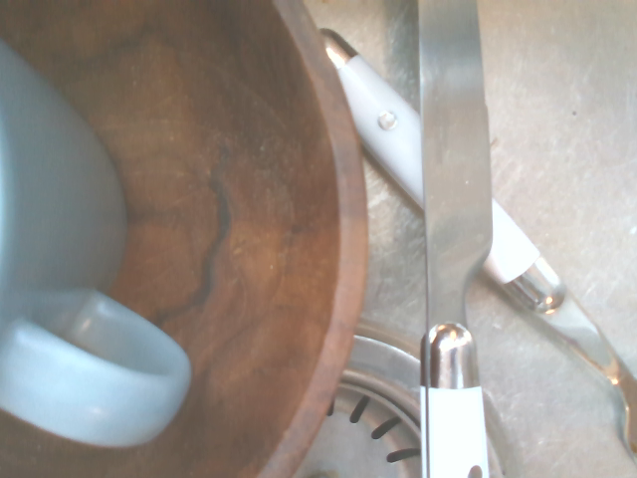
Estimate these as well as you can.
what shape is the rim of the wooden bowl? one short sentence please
it's round and curved.
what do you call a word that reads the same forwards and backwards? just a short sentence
it's called a palindrome.
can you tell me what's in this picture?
it's a close-up of a metal sink holding a wooden bowl with a mug in it, next to a knife and another utensil lying across each other.
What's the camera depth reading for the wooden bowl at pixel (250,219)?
165 millimetres.
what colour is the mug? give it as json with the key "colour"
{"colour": "light blue"}
